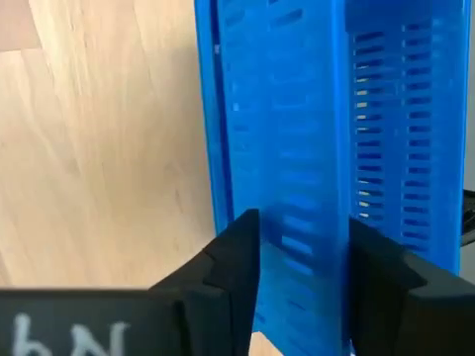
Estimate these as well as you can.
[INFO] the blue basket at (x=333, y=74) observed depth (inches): 2.8
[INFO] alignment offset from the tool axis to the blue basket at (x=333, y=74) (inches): right 0.3; up 2.1
